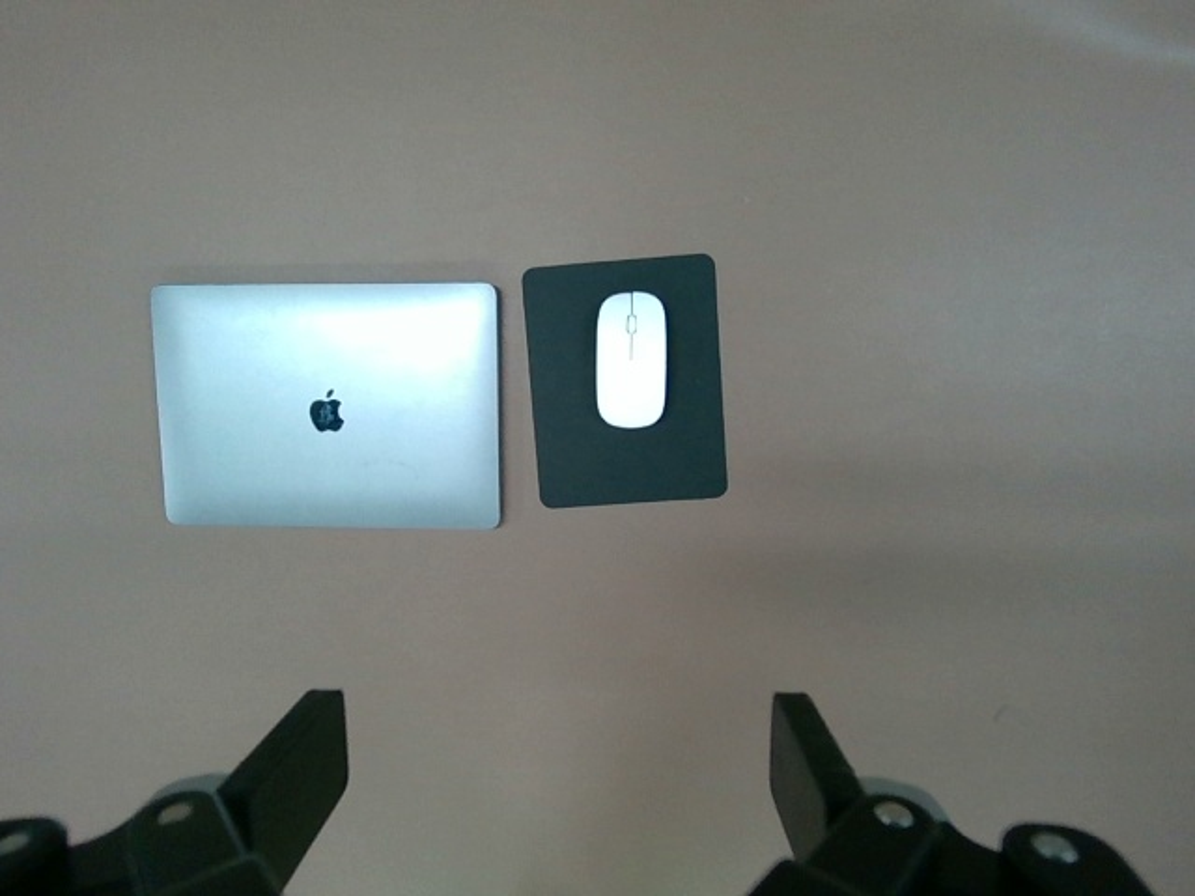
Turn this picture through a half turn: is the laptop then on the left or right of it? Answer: right
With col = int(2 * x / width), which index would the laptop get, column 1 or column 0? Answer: column 0
